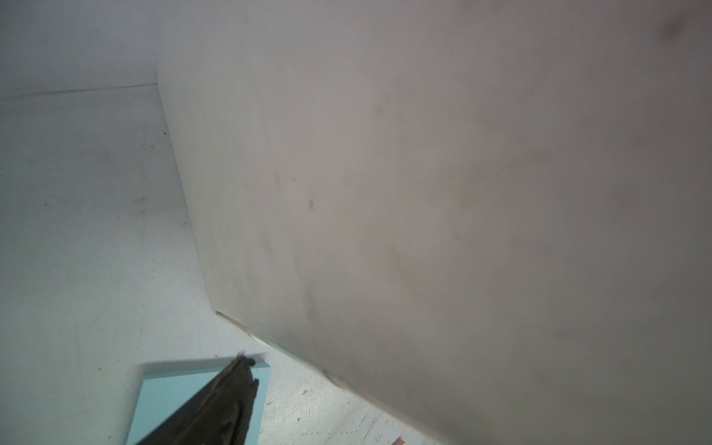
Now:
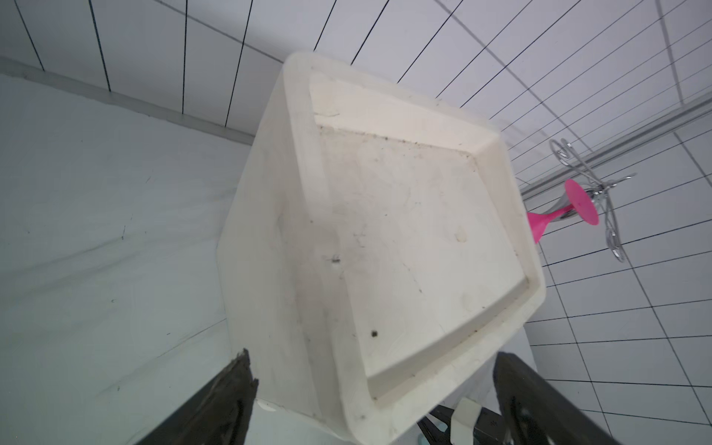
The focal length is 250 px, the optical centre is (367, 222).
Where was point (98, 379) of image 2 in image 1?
out of view
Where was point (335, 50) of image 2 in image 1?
out of view
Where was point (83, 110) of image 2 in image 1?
out of view
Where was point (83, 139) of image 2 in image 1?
out of view
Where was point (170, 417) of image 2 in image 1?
on the gripper
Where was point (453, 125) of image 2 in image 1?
out of view
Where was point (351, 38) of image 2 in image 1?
out of view
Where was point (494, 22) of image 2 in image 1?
out of view
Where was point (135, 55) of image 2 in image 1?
out of view
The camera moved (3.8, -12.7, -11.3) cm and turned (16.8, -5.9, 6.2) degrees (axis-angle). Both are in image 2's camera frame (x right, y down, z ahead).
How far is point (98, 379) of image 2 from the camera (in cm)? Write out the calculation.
Match in image 1: out of view, so can't triangulate
Depth: about 23.6 cm
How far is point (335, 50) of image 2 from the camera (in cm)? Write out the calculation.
Match in image 1: out of view, so can't triangulate
Depth: about 33.4 cm
